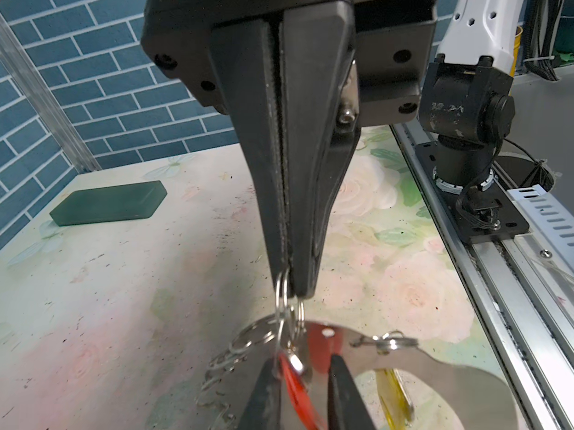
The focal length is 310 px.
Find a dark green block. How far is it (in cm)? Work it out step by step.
Location: (125, 202)
Edge pixels: (51, 211), (163, 197)
Size in pixels = sqrt((163 - 51)**2 + (211 - 197)**2) = 113 px
Real size ~ 20.7 cm
Depth = focal length * real size / size in pixels = 310 * 20.7 / 113 = 56.8 cm
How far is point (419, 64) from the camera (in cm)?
10.8
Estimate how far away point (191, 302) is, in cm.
36.2
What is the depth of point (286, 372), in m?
0.077
